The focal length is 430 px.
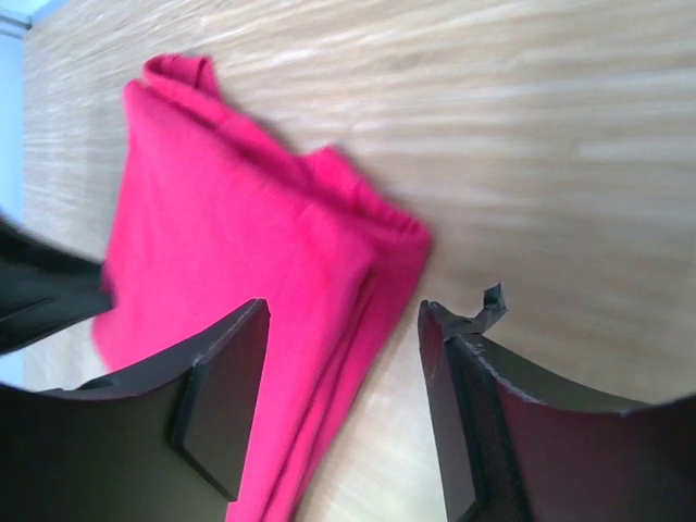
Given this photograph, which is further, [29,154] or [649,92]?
[29,154]

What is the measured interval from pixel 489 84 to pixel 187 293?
0.19 meters

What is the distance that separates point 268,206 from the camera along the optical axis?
19.4cm

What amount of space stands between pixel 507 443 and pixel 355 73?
161 mm

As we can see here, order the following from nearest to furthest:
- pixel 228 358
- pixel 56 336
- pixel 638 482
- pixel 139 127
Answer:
1. pixel 638 482
2. pixel 228 358
3. pixel 139 127
4. pixel 56 336

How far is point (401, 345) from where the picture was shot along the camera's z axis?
17.1 cm

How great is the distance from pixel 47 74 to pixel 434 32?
0.55m

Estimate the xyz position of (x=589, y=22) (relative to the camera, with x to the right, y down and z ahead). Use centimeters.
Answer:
(7.1, -7.0, 12.4)

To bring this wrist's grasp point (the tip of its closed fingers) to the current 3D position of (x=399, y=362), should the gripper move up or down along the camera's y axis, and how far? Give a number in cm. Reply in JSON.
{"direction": "down", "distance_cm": 2.3}

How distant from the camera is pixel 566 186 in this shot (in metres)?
0.13

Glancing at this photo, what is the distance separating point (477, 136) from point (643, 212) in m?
0.06

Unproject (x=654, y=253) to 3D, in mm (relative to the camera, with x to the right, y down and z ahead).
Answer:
(83, -2, 115)

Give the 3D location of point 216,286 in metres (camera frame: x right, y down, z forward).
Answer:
(-0.071, 0.014, 0.226)

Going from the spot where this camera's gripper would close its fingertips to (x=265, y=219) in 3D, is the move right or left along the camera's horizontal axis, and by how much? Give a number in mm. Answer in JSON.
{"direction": "left", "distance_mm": 36}

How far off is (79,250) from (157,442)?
451mm

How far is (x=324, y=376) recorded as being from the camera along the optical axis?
18.0 cm

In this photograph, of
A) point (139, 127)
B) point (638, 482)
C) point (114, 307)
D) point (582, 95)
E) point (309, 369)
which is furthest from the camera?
point (114, 307)

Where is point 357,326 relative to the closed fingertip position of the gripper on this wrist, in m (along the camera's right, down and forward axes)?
(0.006, 0.009, 0.023)

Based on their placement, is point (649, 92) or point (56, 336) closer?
point (649, 92)

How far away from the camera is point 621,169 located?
0.12 m

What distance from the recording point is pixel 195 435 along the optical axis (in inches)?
3.27

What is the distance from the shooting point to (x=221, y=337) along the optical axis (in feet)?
0.34

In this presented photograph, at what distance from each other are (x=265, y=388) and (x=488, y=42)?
169mm

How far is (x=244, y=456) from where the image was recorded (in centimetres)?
12.3

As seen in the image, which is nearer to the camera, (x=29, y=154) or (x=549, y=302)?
(x=549, y=302)

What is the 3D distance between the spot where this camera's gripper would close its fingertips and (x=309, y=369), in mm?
41

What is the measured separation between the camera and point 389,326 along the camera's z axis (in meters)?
0.17
